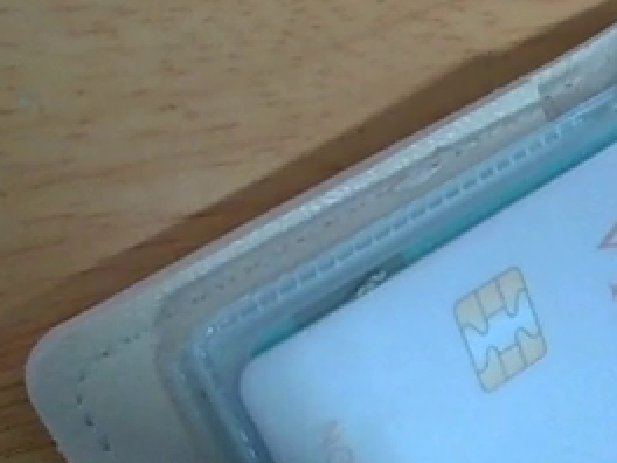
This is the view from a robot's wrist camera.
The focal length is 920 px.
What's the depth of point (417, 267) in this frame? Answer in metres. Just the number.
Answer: 0.088
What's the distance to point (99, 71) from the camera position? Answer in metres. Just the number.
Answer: 0.082
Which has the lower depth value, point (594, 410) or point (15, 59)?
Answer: point (15, 59)
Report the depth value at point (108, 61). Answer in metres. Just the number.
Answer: 0.082
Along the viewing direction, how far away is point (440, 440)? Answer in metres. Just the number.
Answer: 0.092
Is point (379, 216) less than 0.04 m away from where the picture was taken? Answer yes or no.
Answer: No.
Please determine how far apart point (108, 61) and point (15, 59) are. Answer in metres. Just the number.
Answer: 0.008
